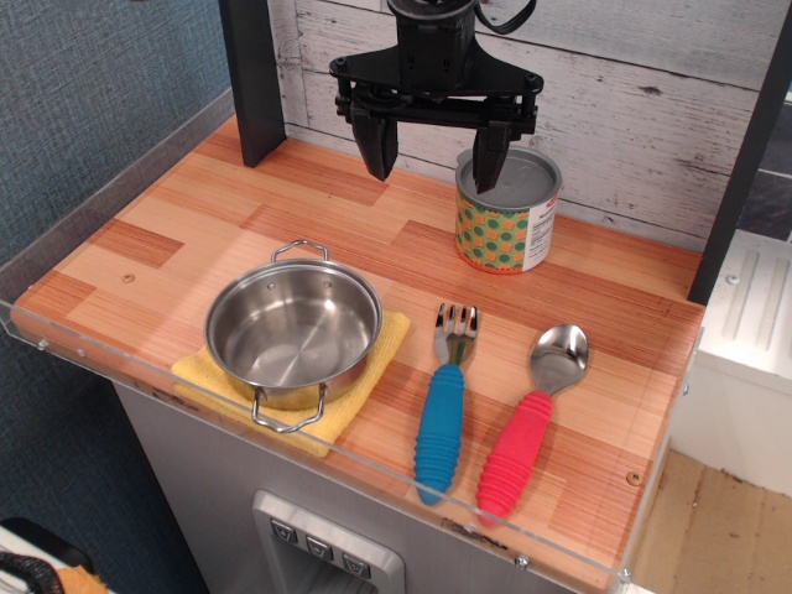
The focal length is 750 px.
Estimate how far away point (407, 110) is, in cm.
37.7
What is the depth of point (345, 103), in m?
0.381
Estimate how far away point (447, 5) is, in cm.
31.3
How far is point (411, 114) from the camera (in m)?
0.378
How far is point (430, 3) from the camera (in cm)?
31.6
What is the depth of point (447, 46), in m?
0.333
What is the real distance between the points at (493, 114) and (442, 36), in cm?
5.0
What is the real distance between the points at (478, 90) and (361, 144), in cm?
6.9
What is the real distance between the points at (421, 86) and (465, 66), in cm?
2.6
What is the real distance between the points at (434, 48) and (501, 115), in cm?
4.9
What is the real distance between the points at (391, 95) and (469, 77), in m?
0.044
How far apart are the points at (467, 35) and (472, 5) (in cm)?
3.2
